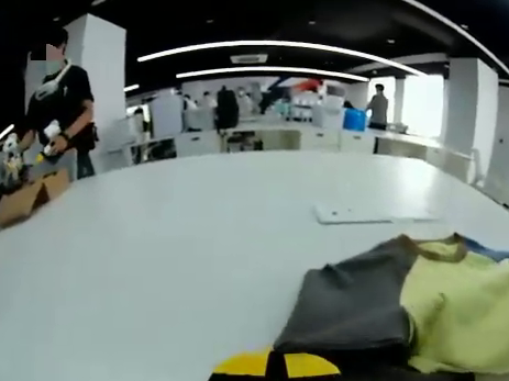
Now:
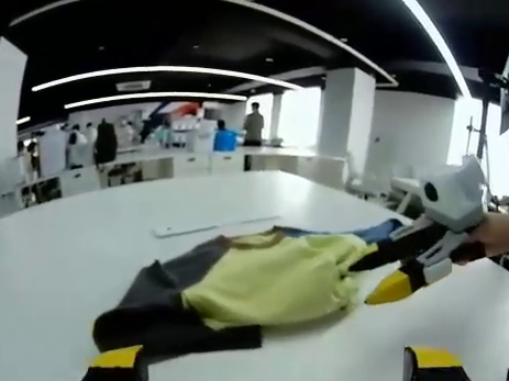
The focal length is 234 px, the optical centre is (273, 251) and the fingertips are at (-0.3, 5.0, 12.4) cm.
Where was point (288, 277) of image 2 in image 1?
[501, 311]
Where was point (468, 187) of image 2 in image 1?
out of view
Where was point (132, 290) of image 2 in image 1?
[306, 298]
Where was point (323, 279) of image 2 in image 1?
out of view
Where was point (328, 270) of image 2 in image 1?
out of view
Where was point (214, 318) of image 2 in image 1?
[423, 357]
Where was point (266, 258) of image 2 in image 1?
[477, 280]
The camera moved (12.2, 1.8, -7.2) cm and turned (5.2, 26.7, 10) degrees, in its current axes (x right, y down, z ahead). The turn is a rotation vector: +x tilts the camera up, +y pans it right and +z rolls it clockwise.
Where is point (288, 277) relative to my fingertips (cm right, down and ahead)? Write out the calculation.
Match in image 1: (501, 311)
Lens distortion: too large to triangulate
Estimated depth: about 26.7 cm
Right of the camera = (x - centre x) * depth / focal length = (288 - 273) * 26.7 / 234 = 1.7 cm
Down from the camera = (y - centre y) * depth / focal length = (277 - 251) * 26.7 / 234 = 3.0 cm
Offset = (right, down, depth) - fingertips = (1.7, 3.0, 26.7) - (-0.3, 5.0, 12.4) = (2.0, -2.0, 14.3) cm
Between the fingers? no
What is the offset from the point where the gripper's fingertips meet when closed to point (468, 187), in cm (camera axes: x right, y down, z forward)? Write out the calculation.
Match in image 1: out of view, so can't triangulate
Estimated depth: about 16.9 cm
Right of the camera: about 19.9 cm
Down from the camera: about -6.6 cm
Offset = (right, down, depth) - fingertips = (19.9, -6.6, 16.9) - (-0.3, 5.0, 12.4) = (20.2, -11.6, 4.5) cm
Between the fingers? no
